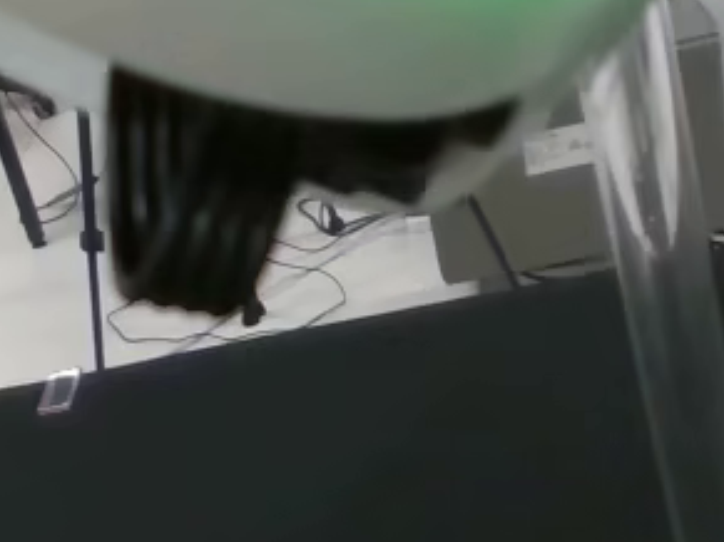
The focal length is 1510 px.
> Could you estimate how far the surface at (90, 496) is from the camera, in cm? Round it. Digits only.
73
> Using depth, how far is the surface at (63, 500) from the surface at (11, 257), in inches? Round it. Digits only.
102
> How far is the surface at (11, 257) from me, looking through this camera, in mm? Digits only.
3249
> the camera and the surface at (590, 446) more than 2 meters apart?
No.
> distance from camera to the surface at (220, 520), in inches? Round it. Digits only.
27
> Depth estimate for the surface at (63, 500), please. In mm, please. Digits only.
731
